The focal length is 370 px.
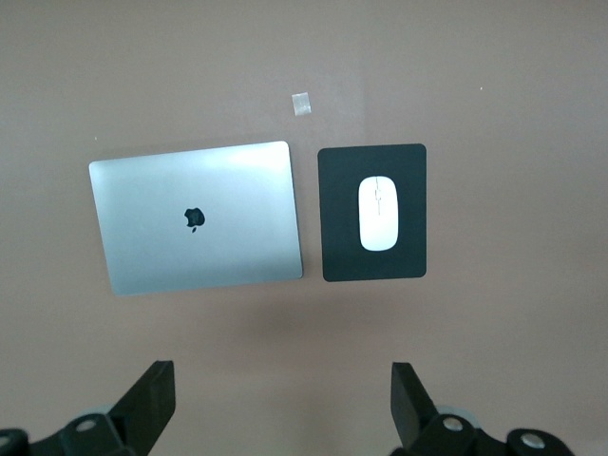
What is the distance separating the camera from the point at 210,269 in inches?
22.52

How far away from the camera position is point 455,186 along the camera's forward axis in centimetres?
55.9

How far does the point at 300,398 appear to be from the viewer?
617 millimetres

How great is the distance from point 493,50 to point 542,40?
2.78 inches

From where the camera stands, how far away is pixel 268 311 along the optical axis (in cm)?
59.3

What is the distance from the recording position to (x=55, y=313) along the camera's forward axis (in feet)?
1.958

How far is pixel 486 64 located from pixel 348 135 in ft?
0.736

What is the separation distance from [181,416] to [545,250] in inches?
25.87

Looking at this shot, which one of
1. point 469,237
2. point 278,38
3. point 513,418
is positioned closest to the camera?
point 278,38

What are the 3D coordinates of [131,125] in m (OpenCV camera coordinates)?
(-0.263, -0.159, 0.548)

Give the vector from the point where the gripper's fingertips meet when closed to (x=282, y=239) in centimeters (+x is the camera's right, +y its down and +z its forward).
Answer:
(-2.7, -5.1, 39.7)

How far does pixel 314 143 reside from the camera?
0.550 m

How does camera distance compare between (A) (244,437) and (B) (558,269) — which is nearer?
(B) (558,269)

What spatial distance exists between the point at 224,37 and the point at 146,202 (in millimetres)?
268

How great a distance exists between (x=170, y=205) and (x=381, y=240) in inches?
12.85

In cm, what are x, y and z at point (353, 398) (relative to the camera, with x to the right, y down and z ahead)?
(7.9, 28.0, 61.6)

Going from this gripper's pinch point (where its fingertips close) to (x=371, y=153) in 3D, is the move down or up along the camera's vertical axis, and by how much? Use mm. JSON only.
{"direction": "up", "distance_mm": 180}

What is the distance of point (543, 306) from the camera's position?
58.8cm

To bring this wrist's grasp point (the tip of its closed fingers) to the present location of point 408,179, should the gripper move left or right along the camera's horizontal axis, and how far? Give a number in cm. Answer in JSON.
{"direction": "right", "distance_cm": 16.5}

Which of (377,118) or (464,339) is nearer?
(377,118)

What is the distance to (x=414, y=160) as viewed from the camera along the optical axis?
0.553 metres

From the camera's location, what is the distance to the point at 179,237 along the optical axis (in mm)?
563

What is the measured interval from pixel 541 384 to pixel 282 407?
1.426ft

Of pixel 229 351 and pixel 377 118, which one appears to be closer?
pixel 377 118

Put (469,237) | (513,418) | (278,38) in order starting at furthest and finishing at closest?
(513,418) → (469,237) → (278,38)

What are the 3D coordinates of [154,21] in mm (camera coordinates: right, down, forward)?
(-219, -303, 524)

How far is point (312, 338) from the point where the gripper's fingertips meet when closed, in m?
0.450
